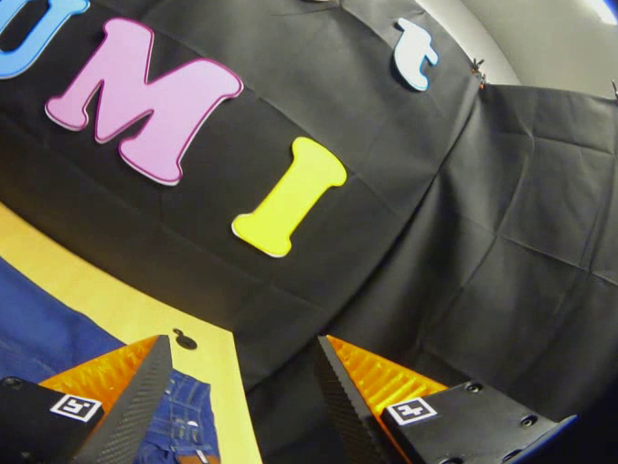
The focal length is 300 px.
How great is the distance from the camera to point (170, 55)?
42.7 centimetres

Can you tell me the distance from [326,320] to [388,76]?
0.788 m

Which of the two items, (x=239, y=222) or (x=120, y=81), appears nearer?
(x=120, y=81)

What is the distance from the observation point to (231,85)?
502mm

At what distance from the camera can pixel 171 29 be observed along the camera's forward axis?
402 mm

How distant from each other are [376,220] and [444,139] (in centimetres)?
35.6

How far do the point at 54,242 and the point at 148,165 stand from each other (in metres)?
0.353

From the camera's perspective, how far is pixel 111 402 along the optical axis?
65 mm

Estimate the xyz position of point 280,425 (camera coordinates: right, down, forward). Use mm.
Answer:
(-44, 706, 751)

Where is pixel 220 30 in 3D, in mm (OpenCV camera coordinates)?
(-153, -463, 442)

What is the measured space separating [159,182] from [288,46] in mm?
436

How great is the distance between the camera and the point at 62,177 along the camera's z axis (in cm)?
44.3

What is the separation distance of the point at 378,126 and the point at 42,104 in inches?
30.82

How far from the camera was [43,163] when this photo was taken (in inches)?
16.24

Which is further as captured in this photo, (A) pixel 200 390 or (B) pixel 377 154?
(B) pixel 377 154

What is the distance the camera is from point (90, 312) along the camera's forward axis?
0.440 meters

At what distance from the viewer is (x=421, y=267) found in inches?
30.86

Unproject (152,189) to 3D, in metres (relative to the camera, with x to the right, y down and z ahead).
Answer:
(-0.319, -0.096, 0.531)

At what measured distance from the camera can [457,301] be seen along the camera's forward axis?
2.239 feet

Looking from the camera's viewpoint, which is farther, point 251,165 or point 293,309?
point 293,309

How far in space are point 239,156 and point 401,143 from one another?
42.9 cm
